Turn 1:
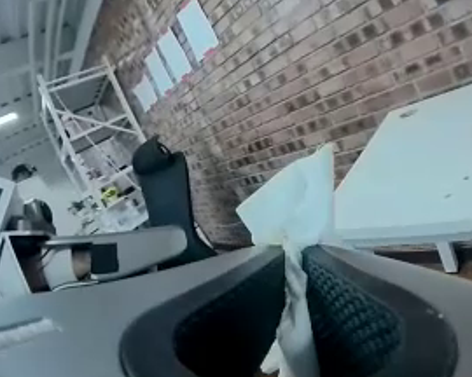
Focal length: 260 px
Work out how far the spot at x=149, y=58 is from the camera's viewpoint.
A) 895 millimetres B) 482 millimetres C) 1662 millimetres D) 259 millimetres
C)
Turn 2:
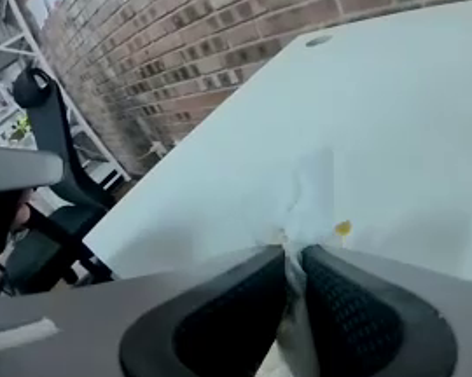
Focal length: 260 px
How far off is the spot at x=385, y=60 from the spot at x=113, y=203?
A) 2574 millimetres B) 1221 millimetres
B)
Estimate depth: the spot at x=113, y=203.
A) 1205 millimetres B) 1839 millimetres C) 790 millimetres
A)
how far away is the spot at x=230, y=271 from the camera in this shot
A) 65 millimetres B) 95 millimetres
B)
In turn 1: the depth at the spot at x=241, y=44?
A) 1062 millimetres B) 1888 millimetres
A)
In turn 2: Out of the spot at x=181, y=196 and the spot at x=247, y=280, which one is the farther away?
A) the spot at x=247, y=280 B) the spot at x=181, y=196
B)
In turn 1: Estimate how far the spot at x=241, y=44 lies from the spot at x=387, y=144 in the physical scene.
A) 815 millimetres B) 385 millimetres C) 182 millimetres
A)
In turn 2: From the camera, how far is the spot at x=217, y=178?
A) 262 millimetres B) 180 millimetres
A)
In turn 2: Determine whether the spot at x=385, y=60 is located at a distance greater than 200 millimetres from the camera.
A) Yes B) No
A)
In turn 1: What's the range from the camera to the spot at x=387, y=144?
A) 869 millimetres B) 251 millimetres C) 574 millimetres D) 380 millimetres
C)
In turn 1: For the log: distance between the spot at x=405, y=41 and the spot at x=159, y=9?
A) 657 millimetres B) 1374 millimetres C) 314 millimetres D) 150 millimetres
B)
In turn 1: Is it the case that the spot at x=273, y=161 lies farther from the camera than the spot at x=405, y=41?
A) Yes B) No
A)
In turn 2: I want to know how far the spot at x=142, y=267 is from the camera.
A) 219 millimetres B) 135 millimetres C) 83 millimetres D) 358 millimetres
A)
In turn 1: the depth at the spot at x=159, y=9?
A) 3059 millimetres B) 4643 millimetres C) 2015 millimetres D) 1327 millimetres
D)
